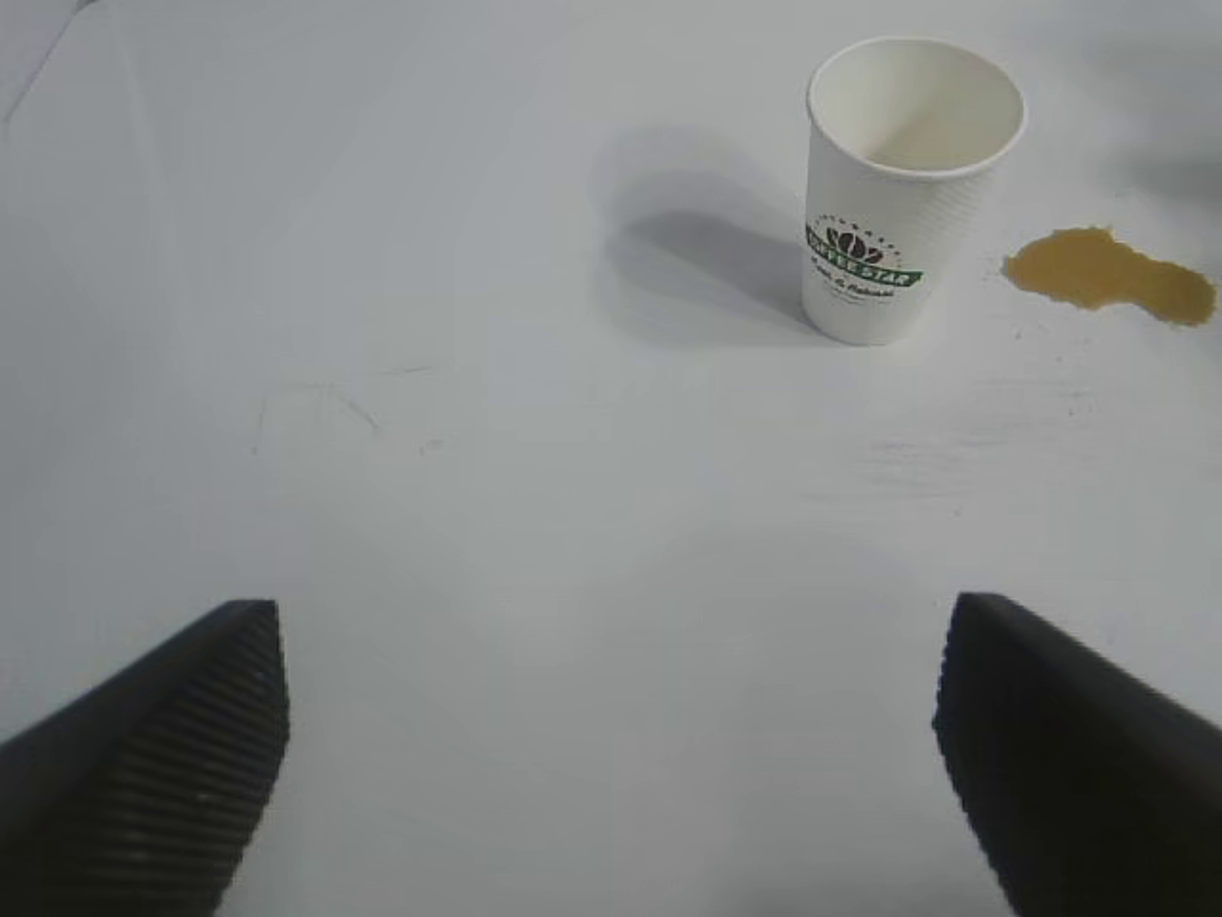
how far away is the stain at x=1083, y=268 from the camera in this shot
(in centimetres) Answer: Maybe 50.6 centimetres.
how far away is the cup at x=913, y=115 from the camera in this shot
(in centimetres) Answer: Maybe 44.9 centimetres.
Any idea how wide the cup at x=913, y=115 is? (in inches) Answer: Around 2.9 inches, I'd say.
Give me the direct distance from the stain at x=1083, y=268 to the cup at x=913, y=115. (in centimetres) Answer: It's about 13.3 centimetres.
